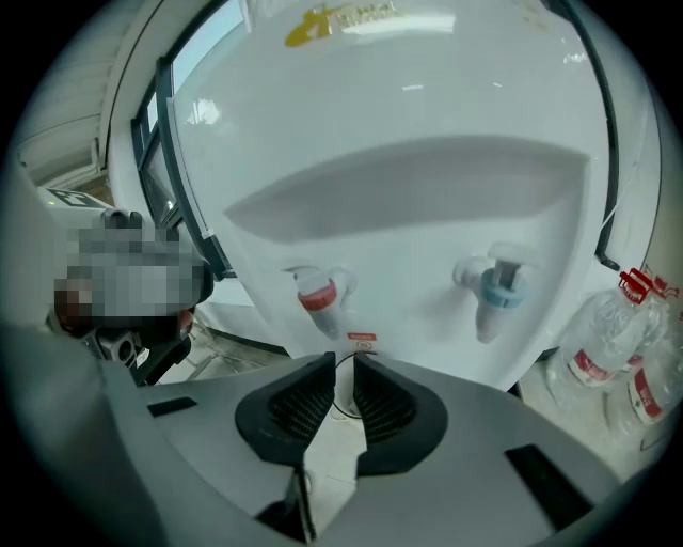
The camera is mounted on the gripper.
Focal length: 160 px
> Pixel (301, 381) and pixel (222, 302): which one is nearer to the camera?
pixel (301, 381)
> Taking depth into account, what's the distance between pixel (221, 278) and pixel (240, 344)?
22.8 inches
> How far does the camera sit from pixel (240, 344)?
40.9 inches
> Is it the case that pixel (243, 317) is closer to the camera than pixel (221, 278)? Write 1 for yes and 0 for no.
1
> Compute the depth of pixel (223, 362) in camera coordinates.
37.1 inches
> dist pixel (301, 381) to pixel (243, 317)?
38.5 inches
